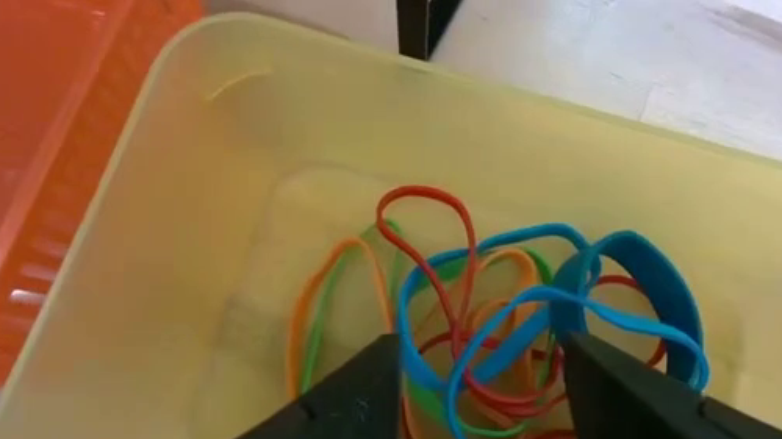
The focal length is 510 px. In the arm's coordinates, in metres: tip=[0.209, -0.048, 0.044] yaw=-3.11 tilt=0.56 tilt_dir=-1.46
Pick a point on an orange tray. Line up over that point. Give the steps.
Orange tray: at (50, 53)
Where the gripper would land: (488, 367)
Offset right in the picture: about -0.157 m
Offset up in the picture: about 0.112 m
Picture right, in the arm's axes = (cos(yaw), sin(yaw)) = (cos(-3.11), sin(-3.11)) = (-1.000, -0.032)
Picture up, in the arm's axes = (-sin(yaw), cos(yaw)) = (0.032, -1.000)
Move = offset right * picture right + offset up * picture up = -0.157 * (-1.000, -0.032) + 0.112 * (0.032, -1.000) = (0.161, -0.107) m
Target = tip + move = (0.209, -0.048) + (0.161, -0.107) = (0.370, -0.155) m
Length of the move = sqrt(0.161^2 + (-0.107)^2) = 0.193 m
Already lined up (within 0.02 m)? 0.193 >= 0.02, so no
